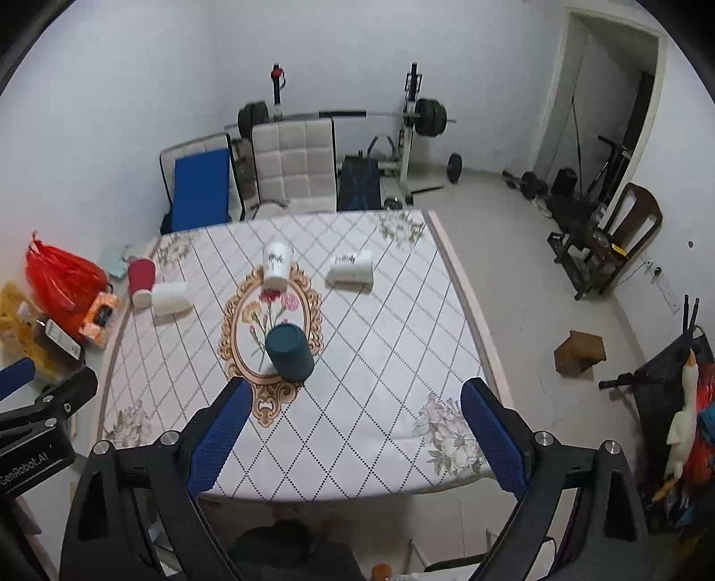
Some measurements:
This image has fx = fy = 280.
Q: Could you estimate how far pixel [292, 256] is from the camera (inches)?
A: 23.8
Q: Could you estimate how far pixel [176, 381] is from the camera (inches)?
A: 17.8
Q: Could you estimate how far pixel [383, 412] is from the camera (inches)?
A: 17.3
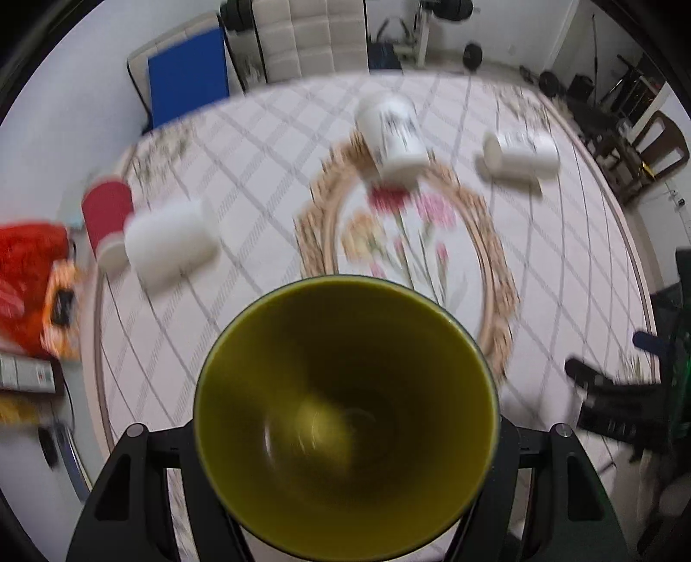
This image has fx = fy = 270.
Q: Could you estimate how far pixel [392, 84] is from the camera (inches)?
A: 13.0
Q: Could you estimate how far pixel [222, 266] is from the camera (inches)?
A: 10.1
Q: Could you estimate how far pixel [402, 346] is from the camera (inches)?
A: 3.2
